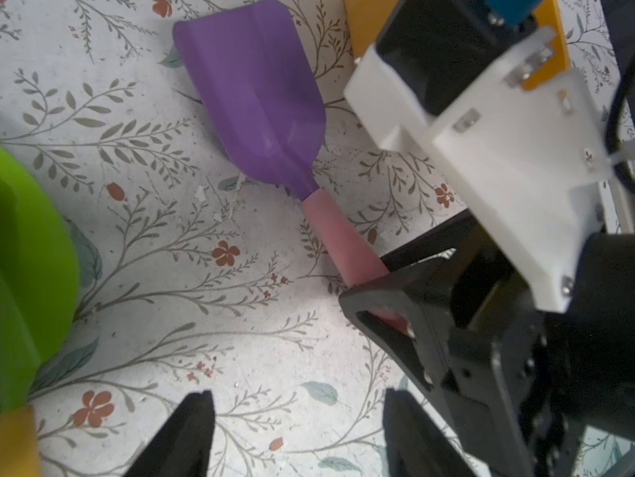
To slide the shovel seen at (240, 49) toward the pink handle, which way should I push it, right or left, from the camera's view?
a. right
b. left
Answer: a
Measuring each object's horizontal distance from the right edge of the image, which is farther, the pink handle or the shovel?
a. the pink handle
b. the shovel
Answer: b
